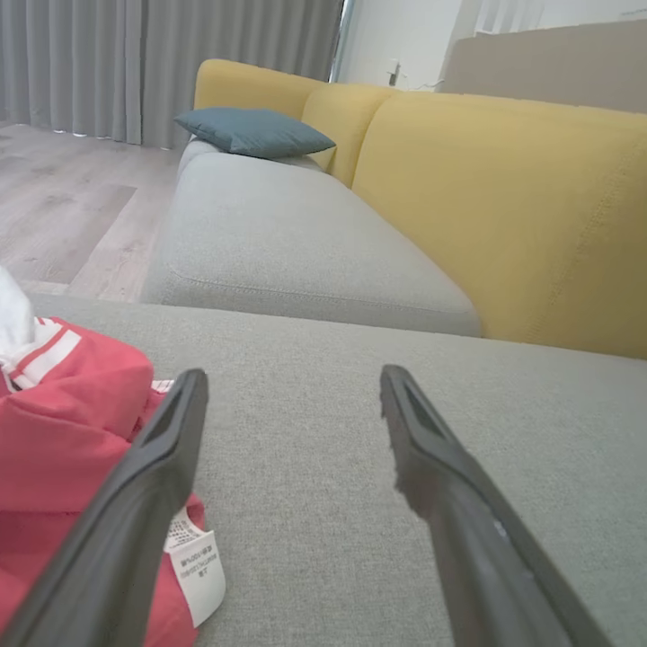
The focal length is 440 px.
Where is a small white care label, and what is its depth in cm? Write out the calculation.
Position in the image: (189, 546)
Edges: (175, 573), (219, 556)
Size in the image = √((219 - 175)² + (573 - 556)²) = 47 px
Actual size ≈ 2.2 cm
Depth = focal length × actual size / size in the image = 440 × 2.2 / 47 = 20.6 cm
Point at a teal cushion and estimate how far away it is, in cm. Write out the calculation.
Position in the image: (257, 133)
Edges: (185, 128), (329, 138)
Size in the image = √((329 - 185)² + (138 - 128)²) = 144 px
Actual size ≈ 57.1 cm
Depth = focal length × actual size / size in the image = 440 × 57.1 / 144 = 174.5 cm
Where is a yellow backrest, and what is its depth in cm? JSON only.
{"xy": [568, 205], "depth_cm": 65.4}
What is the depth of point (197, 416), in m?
0.094
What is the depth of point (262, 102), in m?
2.599
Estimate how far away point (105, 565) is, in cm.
6.1
